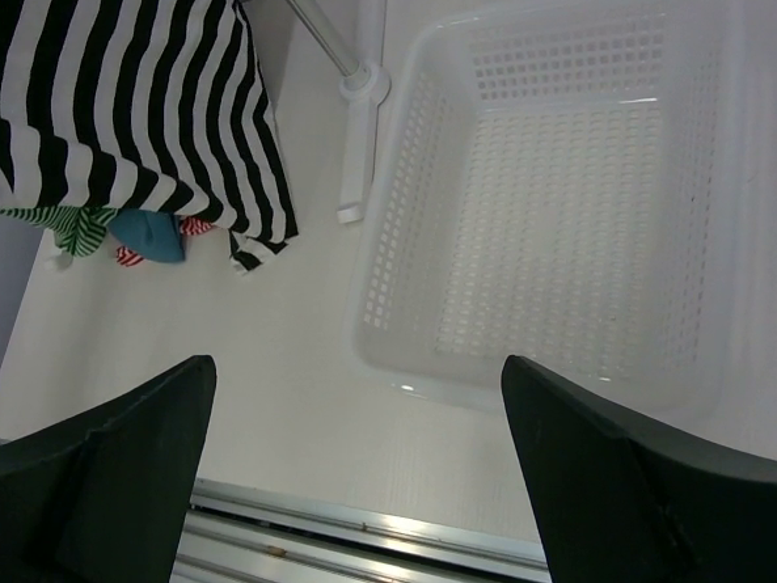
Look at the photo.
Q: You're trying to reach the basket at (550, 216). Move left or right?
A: right
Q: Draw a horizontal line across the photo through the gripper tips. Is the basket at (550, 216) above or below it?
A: above
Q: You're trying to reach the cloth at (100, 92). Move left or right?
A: left
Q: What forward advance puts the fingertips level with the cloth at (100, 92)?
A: about 12.7 in
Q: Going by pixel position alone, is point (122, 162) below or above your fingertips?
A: above
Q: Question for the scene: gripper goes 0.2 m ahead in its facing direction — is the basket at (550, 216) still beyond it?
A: yes
